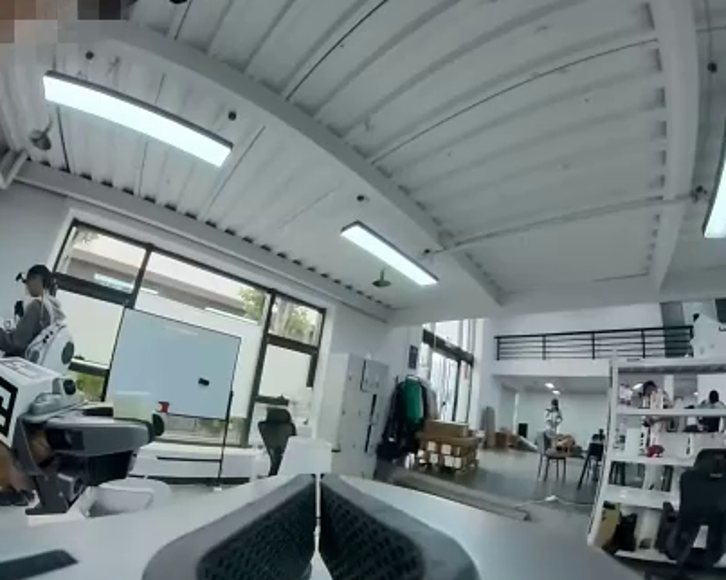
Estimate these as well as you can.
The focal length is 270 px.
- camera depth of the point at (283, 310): 3.8 metres.
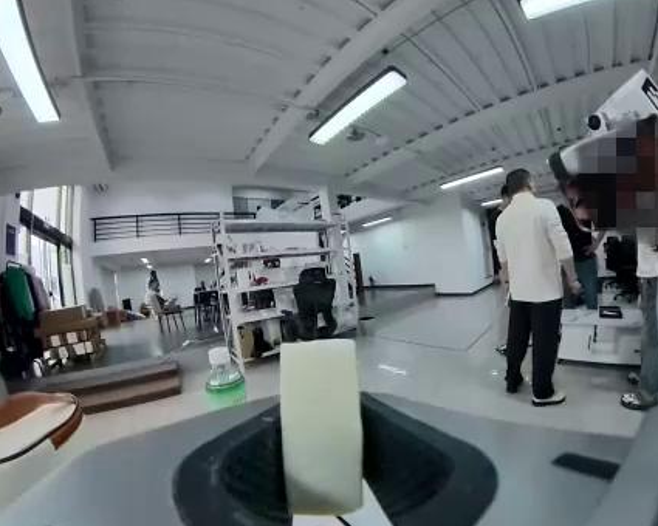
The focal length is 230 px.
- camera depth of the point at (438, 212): 5.5 metres.
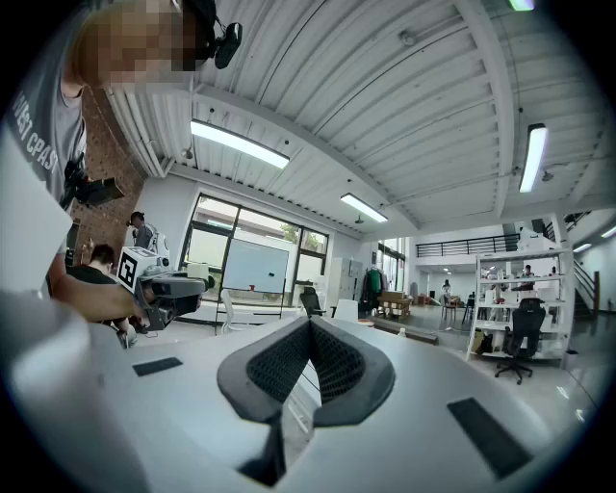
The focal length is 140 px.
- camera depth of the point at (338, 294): 3.5 metres.
